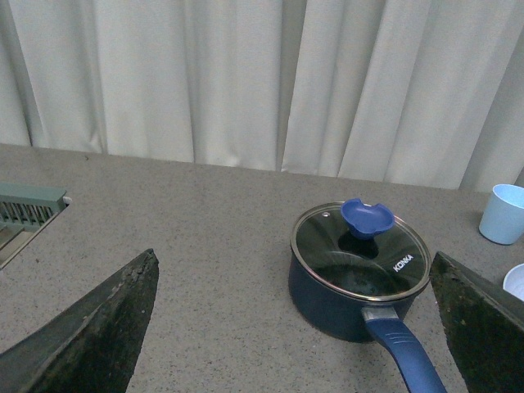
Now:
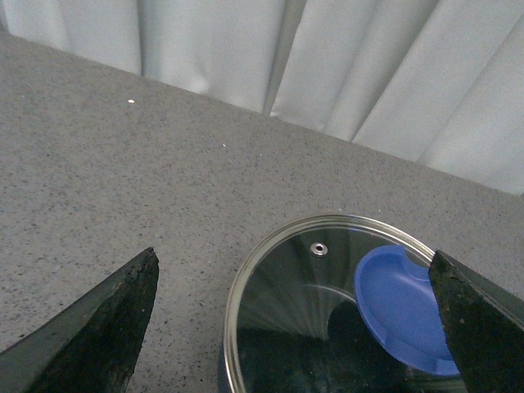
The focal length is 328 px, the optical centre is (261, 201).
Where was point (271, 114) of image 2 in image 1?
[282, 170]
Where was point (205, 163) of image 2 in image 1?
[251, 203]
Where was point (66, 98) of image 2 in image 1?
[158, 183]
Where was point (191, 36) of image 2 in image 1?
[225, 133]
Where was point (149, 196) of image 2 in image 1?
[225, 225]
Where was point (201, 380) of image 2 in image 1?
[282, 298]
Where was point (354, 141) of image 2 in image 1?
[338, 176]
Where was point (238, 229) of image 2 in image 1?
[280, 233]
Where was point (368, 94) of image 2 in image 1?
[339, 145]
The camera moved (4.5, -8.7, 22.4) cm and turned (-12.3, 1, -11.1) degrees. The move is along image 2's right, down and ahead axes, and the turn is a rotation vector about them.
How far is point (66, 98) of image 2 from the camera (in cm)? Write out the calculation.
Match in image 1: (158, 183)
Lens distortion: small
Corrected for the turn = (158, 183) rotated by (12.3, -1, 11.1) degrees = (160, 89)
Disparity in x = 160 - 66 = 94 px
Pixels from centre = 160 - 261 = -101 px
Depth = (focal length * move right - pixels from centre * move ahead) / disparity = (328 * 4.5 - (-101) * 22.4) / 94 = (1476 - (-2262.4)) / 94 = 3738.4 / 94 = 39.8 cm
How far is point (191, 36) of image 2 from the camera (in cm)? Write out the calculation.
Match in image 1: (225, 133)
Lens distortion: small
Corrected for the turn = (225, 133) rotated by (12.3, -1, 11.1) degrees = (238, 48)
Disparity in x = 238 - 191 = 47 px
Pixels from centre = 238 - 261 = -23 px
Depth = (focal length * move right - pixels from centre * move ahead) / disparity = (328 * 4.5 - (-23) * 22.4) / 47 = (1476 - (-515.2)) / 47 = 1991.2 / 47 = 42.4 cm
